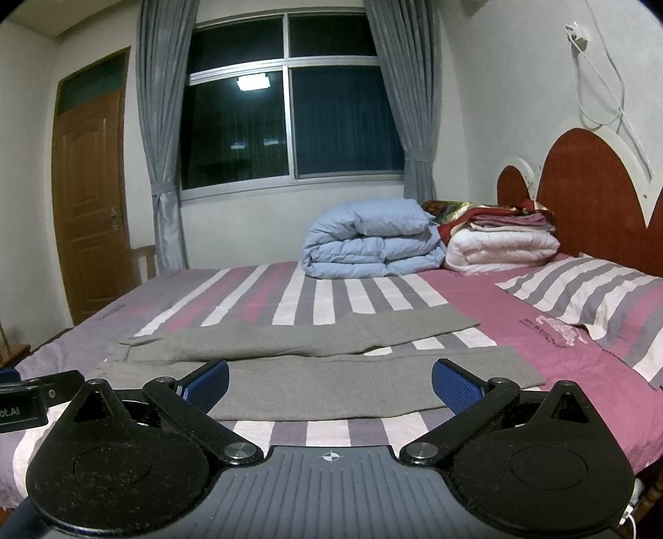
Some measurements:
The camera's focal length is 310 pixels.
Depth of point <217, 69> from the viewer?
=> 1.65 meters
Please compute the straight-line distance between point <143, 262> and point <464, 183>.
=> 2.27 meters
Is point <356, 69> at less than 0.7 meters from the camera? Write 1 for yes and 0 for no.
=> 0
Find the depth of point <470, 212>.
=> 1.02 meters
